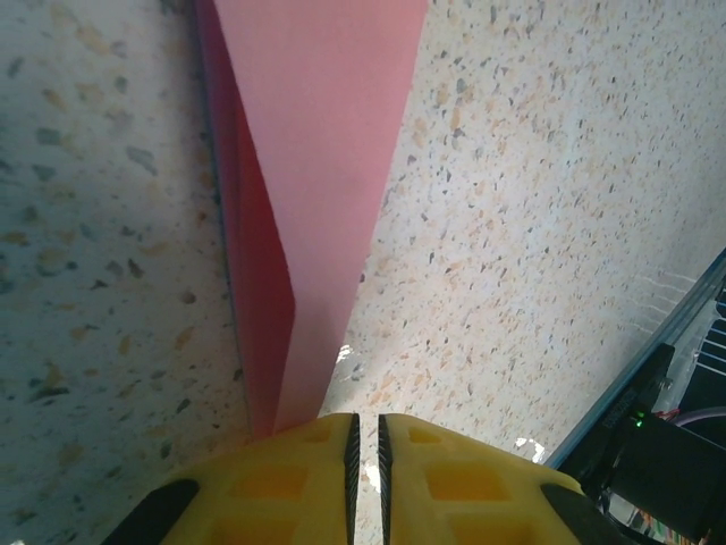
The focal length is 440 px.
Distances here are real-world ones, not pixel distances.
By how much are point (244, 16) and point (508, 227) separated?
0.306 ft

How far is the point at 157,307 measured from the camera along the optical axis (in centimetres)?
6.3

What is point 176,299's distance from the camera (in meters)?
0.065

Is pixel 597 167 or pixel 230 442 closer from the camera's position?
pixel 230 442

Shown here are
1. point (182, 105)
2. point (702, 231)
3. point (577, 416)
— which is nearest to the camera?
point (182, 105)

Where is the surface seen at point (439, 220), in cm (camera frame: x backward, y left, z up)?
(-10.2, -1.8, 1.2)

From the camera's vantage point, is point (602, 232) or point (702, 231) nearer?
point (602, 232)

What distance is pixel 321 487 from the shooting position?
0.061m

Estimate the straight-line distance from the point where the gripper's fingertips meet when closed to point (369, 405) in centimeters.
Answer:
1.5

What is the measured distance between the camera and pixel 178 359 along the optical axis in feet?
0.225

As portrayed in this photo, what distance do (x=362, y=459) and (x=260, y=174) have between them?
84mm

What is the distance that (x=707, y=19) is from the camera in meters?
0.176

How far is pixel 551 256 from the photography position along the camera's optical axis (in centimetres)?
15.1

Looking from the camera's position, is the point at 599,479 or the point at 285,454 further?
the point at 599,479

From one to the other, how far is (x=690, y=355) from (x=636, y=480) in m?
0.288

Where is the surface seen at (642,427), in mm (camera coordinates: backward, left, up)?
(-301, -192, -107)

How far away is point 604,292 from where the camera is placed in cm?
20.7

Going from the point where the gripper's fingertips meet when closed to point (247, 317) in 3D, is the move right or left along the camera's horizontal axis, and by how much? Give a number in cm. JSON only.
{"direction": "left", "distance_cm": 1.9}

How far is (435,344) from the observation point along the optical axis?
0.119 m

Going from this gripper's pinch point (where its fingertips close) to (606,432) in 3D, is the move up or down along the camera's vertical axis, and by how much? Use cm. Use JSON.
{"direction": "down", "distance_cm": 7.4}

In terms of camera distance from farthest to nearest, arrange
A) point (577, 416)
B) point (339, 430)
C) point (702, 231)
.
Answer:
point (702, 231) > point (577, 416) > point (339, 430)

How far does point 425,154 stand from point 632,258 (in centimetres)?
17.9

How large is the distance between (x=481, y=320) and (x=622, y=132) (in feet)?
0.294

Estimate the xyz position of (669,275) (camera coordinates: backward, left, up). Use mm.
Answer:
(-295, -207, -2)

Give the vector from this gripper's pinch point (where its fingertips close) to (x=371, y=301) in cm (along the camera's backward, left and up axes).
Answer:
(-0.2, -0.1, 2.8)

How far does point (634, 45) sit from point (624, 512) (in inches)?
12.44

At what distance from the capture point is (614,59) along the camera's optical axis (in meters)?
0.134
